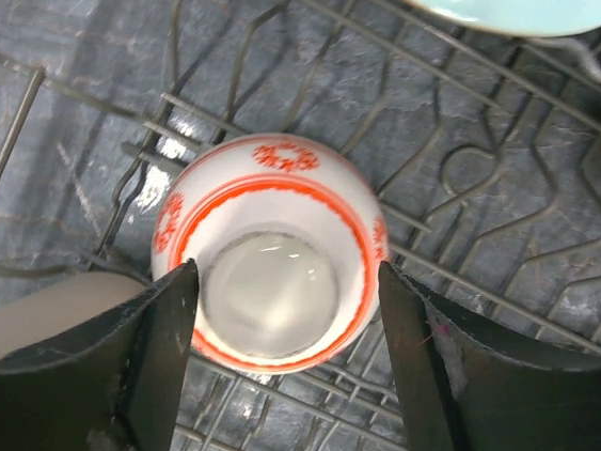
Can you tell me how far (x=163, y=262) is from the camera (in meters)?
0.163

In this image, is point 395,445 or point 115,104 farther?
point 395,445

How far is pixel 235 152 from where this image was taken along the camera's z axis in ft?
0.563

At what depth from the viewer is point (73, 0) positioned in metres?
0.195

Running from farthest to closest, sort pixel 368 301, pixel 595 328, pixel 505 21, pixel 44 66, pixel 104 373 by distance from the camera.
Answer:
1. pixel 595 328
2. pixel 44 66
3. pixel 368 301
4. pixel 505 21
5. pixel 104 373

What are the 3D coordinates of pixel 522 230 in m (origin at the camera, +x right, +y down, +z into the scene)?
(0.119, 0.003, 0.224)

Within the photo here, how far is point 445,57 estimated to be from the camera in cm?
20.6

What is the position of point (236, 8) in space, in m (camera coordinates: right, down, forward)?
(-0.031, -0.105, 0.198)

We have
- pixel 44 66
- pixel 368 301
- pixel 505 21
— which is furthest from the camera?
pixel 44 66

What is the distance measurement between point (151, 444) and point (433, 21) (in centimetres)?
20.9

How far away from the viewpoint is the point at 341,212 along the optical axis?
0.546 ft

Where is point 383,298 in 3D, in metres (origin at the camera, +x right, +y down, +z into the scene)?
(0.028, 0.024, 0.141)

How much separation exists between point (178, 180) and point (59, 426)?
0.420ft

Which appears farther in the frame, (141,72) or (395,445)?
(395,445)

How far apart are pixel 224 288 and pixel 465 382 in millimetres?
91

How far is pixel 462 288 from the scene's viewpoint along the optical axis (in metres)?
0.228

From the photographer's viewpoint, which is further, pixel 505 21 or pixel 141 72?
pixel 141 72

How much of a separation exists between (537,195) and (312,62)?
13.7 cm

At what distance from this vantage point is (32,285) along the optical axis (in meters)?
0.220

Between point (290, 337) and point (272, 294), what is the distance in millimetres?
18

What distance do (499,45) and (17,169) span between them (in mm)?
251

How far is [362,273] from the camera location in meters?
0.169

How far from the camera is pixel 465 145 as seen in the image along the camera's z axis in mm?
215
